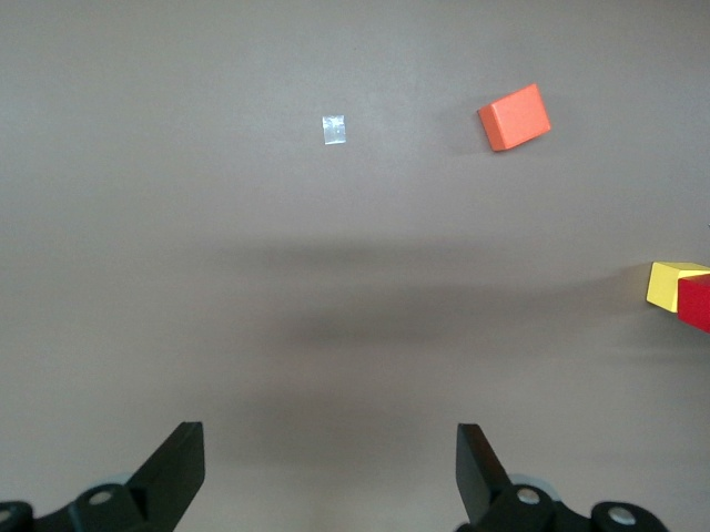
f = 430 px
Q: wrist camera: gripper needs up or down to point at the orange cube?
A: Go up to aim at the orange cube.
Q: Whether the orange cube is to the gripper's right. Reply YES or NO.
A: YES
